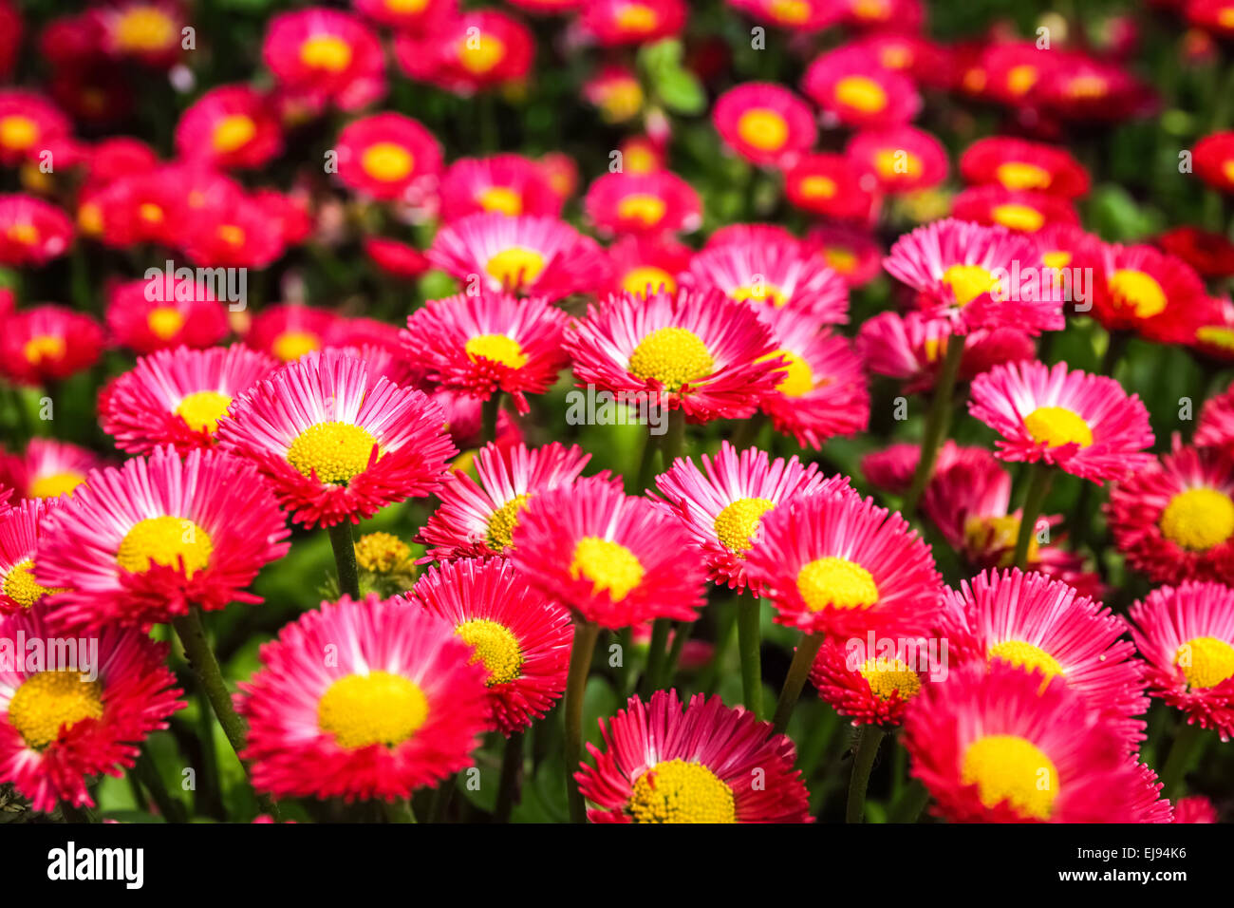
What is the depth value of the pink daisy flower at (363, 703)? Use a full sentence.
The camera sees the pink daisy flower at (363, 703) at a depth of 233mm.
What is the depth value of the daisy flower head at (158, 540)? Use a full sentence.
The camera sees the daisy flower head at (158, 540) at a depth of 247mm.
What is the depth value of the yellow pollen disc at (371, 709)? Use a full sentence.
The camera sees the yellow pollen disc at (371, 709) at a depth of 233mm.
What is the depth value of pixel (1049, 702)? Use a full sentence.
The camera sees pixel (1049, 702) at a depth of 235mm.
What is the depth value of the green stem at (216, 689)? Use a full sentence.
The camera sees the green stem at (216, 689) at a depth of 259mm.
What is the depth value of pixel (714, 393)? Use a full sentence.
The camera sees pixel (714, 393) at a depth of 284mm.
